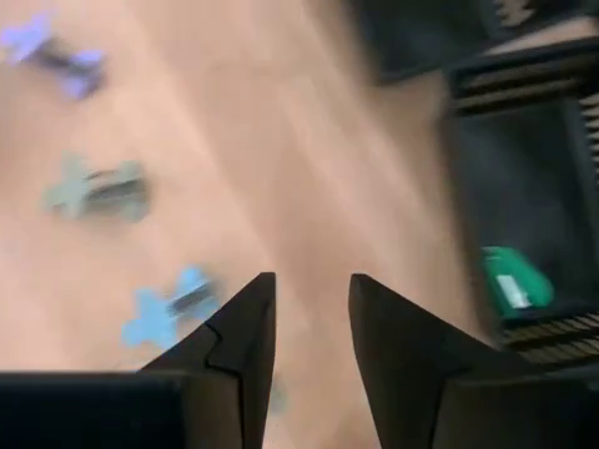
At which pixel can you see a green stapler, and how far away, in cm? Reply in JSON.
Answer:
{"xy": [516, 281], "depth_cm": 23.5}

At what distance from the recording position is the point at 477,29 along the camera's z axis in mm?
248

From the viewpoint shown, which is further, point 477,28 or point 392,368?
point 477,28

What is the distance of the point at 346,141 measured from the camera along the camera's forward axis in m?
0.245

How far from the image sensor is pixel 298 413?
0.779 ft

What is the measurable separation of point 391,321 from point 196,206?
182mm

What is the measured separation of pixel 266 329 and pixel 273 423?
0.601 ft

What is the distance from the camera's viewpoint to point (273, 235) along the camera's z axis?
0.790 feet

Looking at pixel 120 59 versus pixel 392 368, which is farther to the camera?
pixel 120 59

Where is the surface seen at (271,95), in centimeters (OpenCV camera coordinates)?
(-1.7, -7.8, 24.4)

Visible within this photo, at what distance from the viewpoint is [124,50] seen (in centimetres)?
24.1

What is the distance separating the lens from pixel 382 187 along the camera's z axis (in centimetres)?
24.5

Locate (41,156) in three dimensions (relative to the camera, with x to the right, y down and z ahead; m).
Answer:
(-0.156, -0.041, 0.236)

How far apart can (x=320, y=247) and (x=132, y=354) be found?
0.420 ft

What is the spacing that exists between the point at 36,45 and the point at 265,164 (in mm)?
135

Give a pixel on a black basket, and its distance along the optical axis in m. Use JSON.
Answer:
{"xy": [598, 162], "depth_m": 0.243}

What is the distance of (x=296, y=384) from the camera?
238mm

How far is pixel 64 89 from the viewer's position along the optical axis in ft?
0.780
